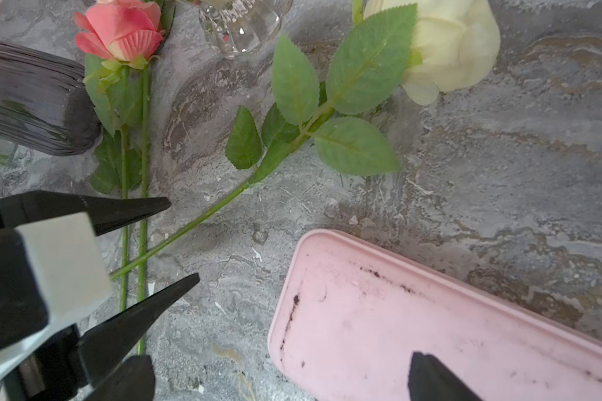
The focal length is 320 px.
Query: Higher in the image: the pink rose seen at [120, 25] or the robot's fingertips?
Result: The pink rose seen at [120, 25].
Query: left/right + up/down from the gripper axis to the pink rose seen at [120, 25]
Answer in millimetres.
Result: 146 mm to the left / 85 mm up.
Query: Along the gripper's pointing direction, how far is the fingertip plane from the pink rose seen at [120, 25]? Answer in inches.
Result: Around 9.7 in.
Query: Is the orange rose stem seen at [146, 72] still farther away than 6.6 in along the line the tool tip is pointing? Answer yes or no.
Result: Yes.
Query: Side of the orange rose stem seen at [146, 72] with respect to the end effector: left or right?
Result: Left.
